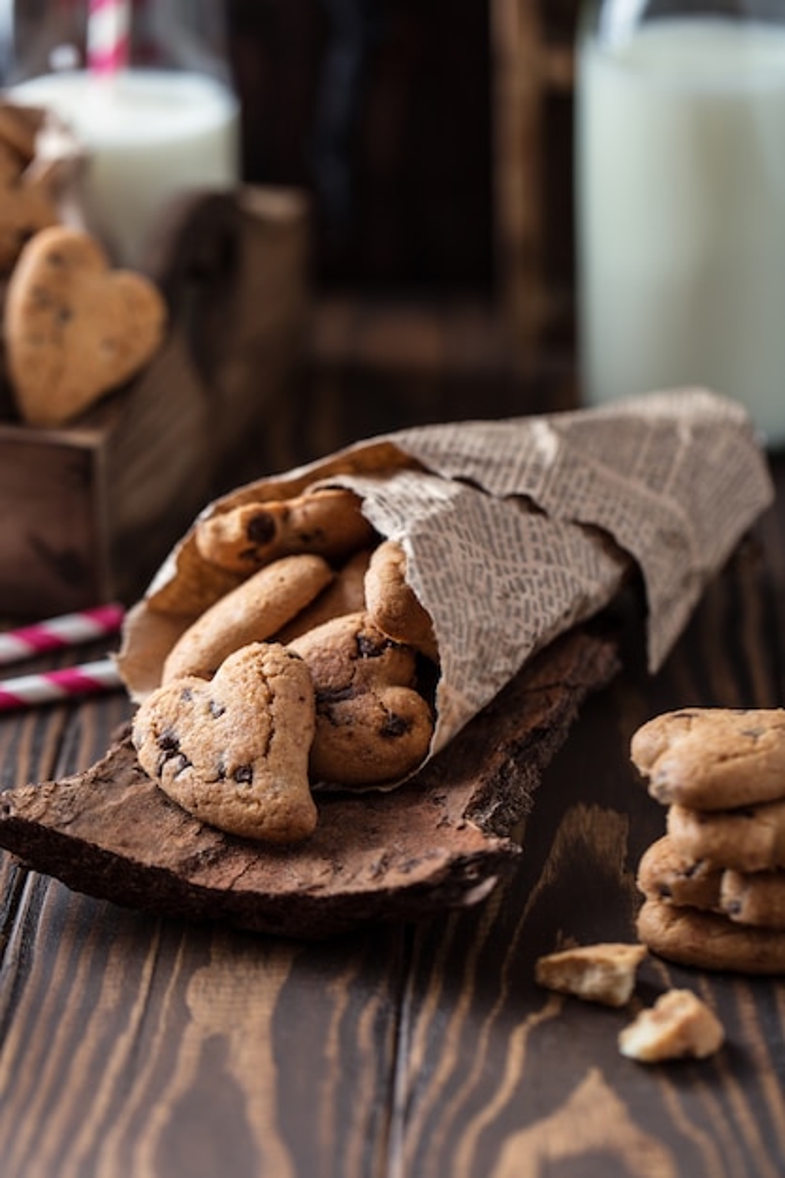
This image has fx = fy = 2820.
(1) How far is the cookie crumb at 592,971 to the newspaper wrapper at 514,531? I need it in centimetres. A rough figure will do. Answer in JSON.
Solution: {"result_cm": 17}
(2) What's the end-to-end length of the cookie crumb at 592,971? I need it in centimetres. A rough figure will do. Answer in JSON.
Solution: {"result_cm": 3}
